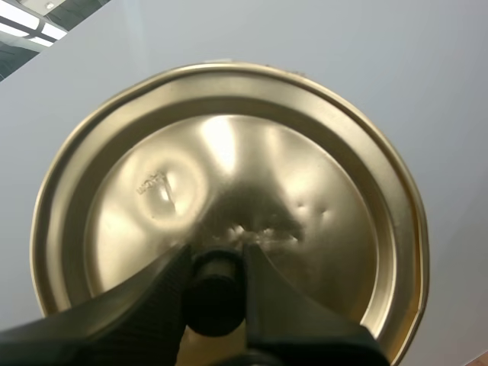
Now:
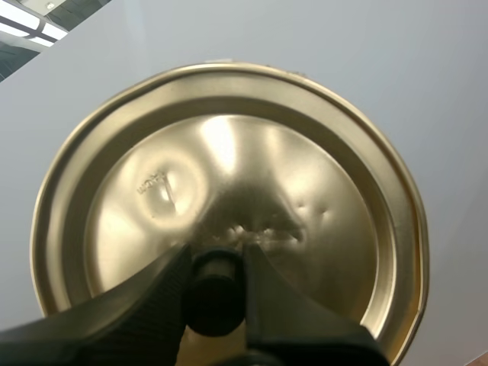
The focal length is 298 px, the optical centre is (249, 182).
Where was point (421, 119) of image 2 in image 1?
[421, 118]
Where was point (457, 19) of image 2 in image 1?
[457, 18]
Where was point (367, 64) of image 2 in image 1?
[368, 63]
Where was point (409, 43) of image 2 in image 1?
[409, 43]
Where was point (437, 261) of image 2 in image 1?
[438, 260]
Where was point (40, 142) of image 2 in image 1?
[39, 143]
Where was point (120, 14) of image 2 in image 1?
[120, 14]
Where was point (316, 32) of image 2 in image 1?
[316, 31]
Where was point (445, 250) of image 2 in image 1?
[446, 250]
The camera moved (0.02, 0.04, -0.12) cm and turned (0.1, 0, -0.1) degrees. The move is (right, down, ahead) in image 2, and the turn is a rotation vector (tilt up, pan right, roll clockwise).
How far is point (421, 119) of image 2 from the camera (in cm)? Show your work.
Match in image 1: (421, 118)
Lens distortion: small
Corrected for the turn = (421, 118) rotated by (-0.1, 0, 0.1) degrees = (421, 119)
Shift in x = 421 − 421 = 0 px, too small to triangulate
Estimated depth ≈ 37.6 cm
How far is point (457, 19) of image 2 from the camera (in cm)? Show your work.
Match in image 1: (457, 18)
Lens distortion: small
Corrected for the turn = (457, 18) rotated by (-0.1, 0, 0.1) degrees = (457, 19)
Shift in x = 457 − 457 = 0 px, too small to triangulate
Estimated depth ≈ 34.3 cm
